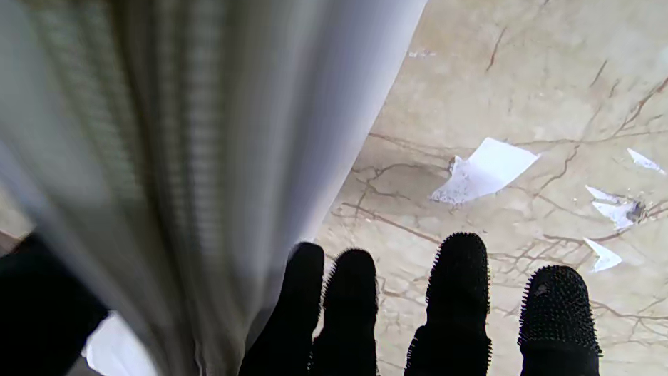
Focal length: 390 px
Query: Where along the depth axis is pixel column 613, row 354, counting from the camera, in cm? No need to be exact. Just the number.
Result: 25
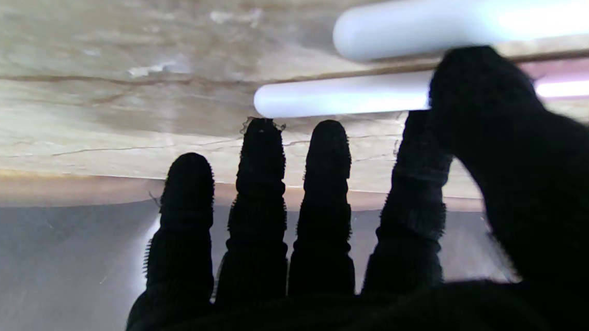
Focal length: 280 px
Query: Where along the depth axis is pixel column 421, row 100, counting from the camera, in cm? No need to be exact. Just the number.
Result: 9
